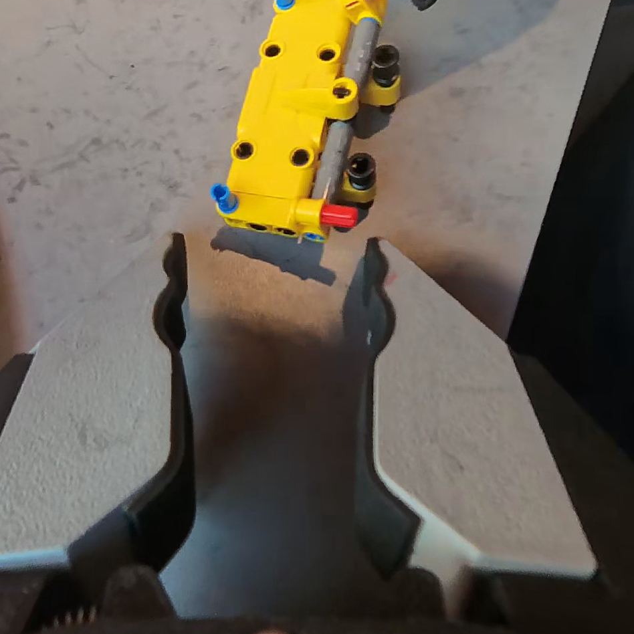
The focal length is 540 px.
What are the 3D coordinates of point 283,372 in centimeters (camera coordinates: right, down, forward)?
(-1.0, 1.5, 15.0)

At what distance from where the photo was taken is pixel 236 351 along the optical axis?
15.0cm

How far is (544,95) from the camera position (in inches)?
6.93

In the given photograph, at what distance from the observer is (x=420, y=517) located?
0.227ft

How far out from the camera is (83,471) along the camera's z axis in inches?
2.80

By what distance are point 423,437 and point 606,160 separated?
188 mm

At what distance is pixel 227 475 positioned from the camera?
14.3 cm

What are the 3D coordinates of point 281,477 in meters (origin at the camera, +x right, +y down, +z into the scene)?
(-0.010, 0.042, 0.144)

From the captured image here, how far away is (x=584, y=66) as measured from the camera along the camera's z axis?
0.180 metres

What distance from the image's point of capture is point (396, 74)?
0.151m

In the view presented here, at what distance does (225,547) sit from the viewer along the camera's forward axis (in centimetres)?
13.9

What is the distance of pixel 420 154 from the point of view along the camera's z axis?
16.8 cm

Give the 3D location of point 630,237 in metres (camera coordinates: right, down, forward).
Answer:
(0.107, -0.028, 0.194)

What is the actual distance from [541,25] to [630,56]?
0.407 feet
